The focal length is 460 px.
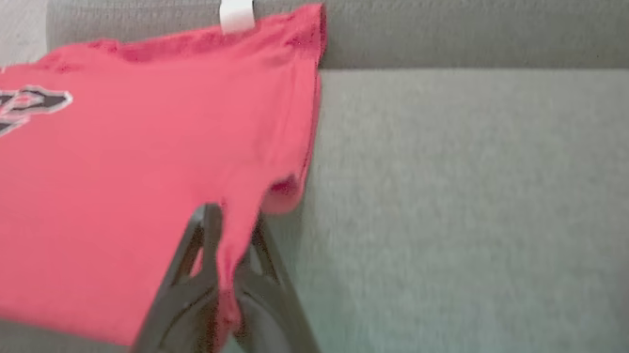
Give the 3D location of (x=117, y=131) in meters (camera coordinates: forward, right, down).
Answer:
(0.181, -0.081, -0.019)

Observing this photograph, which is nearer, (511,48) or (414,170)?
(414,170)

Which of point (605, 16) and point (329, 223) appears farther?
point (605, 16)

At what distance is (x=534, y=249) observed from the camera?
0.588 ft

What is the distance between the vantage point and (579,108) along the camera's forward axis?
0.243m

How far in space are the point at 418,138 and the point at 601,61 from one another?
0.216 meters

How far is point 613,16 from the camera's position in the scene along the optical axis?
0.350 m

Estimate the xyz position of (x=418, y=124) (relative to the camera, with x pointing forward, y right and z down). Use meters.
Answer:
(0.227, 0.047, -0.024)

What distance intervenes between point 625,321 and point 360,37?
24.9cm

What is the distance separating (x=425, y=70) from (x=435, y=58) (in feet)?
0.283

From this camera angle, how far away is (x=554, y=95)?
25.1 cm

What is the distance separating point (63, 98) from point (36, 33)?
33.46 inches

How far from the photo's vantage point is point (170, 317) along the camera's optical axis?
0.232 ft

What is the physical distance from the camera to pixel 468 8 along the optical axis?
346 millimetres

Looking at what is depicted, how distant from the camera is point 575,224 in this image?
0.616ft

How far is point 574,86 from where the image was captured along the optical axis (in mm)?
261

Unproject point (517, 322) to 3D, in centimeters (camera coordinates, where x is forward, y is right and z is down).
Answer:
(16.1, 6.3, 4.7)

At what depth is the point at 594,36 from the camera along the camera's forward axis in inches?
13.92

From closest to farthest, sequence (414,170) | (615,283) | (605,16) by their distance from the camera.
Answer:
(615,283), (414,170), (605,16)

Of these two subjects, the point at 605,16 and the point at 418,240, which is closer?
the point at 418,240

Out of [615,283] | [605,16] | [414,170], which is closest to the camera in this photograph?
[615,283]

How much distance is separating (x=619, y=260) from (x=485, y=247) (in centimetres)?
4.3

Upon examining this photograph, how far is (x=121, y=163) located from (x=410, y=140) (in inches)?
4.94
